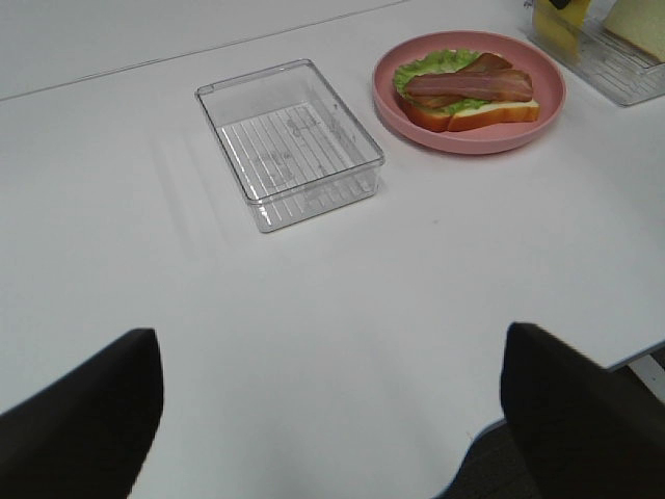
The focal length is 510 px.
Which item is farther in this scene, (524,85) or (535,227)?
(524,85)

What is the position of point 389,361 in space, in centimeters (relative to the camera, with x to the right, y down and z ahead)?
(4.4, 10.1, 38.8)

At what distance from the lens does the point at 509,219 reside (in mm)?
478

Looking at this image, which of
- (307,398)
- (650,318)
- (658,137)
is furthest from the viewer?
(658,137)

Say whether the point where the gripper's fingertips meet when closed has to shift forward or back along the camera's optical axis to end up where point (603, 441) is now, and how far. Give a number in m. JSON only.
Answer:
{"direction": "back", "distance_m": 0.039}

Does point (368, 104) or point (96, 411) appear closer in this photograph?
point (96, 411)

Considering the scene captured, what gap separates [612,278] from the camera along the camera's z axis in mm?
431

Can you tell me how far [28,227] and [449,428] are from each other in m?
0.42

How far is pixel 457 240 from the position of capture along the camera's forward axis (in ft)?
1.52

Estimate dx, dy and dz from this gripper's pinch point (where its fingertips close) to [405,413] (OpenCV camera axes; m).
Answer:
(0.053, 0.099, 0.241)

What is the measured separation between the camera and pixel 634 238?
45.8cm

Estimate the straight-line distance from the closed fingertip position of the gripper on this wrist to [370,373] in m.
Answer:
0.27

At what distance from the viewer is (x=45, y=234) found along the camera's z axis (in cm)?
48.5

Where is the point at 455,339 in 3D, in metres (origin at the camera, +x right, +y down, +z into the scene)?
(0.097, 0.087, 0.398)

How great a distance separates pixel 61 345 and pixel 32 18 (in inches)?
23.26

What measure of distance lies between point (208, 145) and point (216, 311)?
0.22 metres

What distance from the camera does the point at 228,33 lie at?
2.365ft

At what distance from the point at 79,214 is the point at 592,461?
0.51 metres

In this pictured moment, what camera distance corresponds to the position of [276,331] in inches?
16.07

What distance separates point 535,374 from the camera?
0.341ft

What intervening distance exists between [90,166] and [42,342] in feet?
0.68

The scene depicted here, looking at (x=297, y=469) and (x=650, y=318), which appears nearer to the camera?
(x=297, y=469)

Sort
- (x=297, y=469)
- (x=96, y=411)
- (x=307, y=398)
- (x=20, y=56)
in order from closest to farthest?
1. (x=96, y=411)
2. (x=297, y=469)
3. (x=307, y=398)
4. (x=20, y=56)

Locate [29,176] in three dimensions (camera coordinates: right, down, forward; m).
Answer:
(-0.314, -0.053, 0.539)

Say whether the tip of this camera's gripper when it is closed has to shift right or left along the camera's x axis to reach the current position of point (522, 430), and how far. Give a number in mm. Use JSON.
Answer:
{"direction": "right", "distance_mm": 41}

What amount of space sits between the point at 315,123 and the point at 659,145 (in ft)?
1.19

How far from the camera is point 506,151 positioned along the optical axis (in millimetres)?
541
